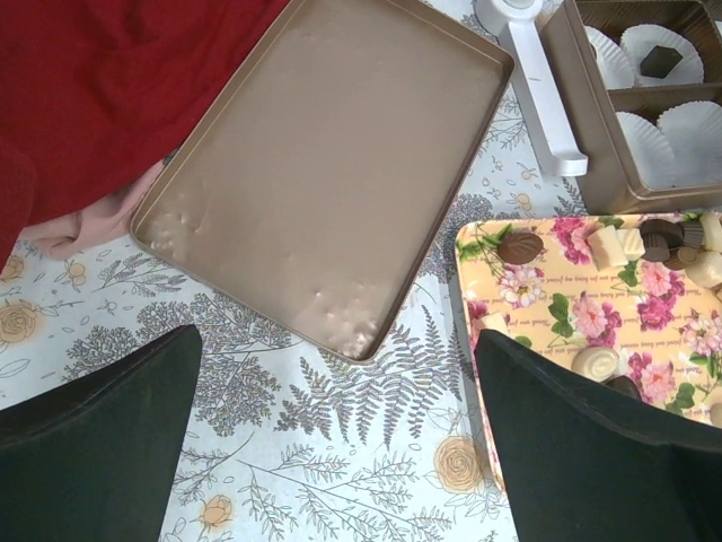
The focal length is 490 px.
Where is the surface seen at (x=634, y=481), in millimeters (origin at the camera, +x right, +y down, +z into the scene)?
(39, 30, 70)

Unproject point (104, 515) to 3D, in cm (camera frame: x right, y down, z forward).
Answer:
(-4.8, 4.6, 8.8)

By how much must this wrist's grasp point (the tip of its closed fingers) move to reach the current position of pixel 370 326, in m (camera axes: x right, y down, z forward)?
(0.013, 0.022, 0.219)

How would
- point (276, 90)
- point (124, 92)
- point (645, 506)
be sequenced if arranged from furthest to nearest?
point (276, 90) → point (124, 92) → point (645, 506)

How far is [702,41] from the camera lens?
18.91 inches

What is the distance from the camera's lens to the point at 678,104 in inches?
18.07

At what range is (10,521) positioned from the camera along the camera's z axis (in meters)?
0.06

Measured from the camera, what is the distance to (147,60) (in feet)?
1.21

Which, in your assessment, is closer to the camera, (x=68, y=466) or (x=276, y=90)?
(x=68, y=466)

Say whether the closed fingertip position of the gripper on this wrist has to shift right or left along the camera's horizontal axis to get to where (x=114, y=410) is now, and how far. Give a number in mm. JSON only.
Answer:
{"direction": "left", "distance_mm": 41}

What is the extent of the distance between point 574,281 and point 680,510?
37.7cm

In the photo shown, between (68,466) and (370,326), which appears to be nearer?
(68,466)

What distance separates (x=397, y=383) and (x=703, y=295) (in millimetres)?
293

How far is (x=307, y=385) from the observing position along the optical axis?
1.140ft

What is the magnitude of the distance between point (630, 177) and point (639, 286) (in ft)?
0.32

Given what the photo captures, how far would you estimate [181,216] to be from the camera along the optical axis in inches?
14.21

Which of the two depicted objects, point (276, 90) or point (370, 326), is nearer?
point (370, 326)

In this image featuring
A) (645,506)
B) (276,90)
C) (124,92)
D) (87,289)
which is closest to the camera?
(645,506)

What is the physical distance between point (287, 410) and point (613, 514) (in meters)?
0.29

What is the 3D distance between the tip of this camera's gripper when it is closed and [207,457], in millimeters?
224

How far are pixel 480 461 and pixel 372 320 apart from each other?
131mm

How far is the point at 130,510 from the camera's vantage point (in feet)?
0.32

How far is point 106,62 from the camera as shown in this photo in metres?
0.36

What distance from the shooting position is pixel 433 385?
0.37 meters

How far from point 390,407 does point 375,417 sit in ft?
0.05

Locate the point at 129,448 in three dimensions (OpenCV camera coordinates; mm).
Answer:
(-48, 36, 97)

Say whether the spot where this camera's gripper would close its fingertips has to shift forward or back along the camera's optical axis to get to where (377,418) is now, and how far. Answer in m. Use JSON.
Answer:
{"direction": "forward", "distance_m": 0.203}
